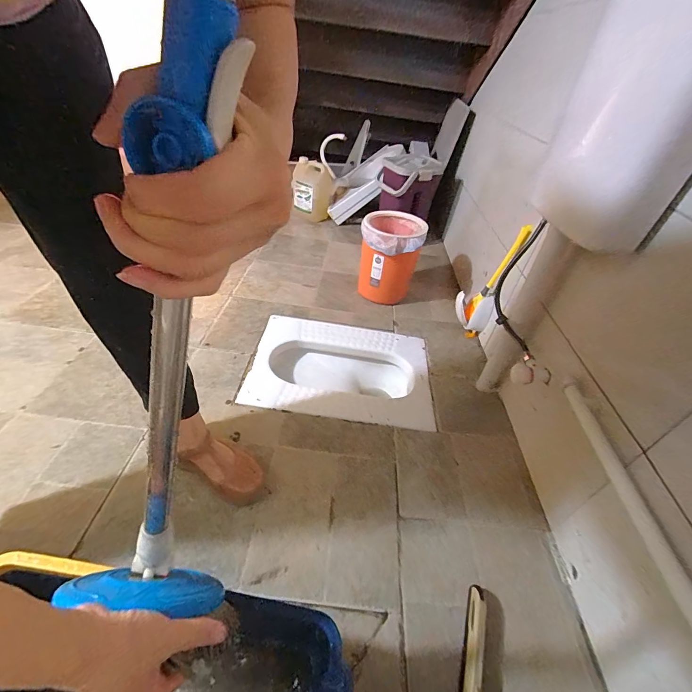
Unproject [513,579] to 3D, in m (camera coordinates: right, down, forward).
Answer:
(0.313, 0.437, 0.666)

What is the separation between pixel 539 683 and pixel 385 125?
233.6cm

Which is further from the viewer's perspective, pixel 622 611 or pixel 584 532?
pixel 584 532

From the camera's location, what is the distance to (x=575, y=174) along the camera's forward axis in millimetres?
707

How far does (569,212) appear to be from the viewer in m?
0.678

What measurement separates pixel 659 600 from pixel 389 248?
1.000 meters

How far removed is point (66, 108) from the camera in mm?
459

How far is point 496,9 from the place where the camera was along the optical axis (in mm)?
1332

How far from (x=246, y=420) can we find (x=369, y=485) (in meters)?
0.338

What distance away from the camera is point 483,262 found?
130.2 cm

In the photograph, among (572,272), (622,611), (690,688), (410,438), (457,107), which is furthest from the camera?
(457,107)

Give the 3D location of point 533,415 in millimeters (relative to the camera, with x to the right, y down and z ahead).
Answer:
(459, 170, 873)

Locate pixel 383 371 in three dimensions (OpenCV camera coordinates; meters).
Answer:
(0.124, 0.086, 1.195)

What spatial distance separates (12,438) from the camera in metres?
0.771

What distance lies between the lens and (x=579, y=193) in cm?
67.2

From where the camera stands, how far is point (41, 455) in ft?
2.462

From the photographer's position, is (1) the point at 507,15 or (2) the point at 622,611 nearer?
(2) the point at 622,611

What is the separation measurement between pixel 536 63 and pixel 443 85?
816mm

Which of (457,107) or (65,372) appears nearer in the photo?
(65,372)

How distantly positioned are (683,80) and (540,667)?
90.2 centimetres

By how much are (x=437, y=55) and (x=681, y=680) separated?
229.2cm

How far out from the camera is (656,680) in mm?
472

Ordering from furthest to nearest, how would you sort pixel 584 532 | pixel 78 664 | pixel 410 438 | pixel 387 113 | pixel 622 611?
pixel 387 113
pixel 410 438
pixel 584 532
pixel 622 611
pixel 78 664
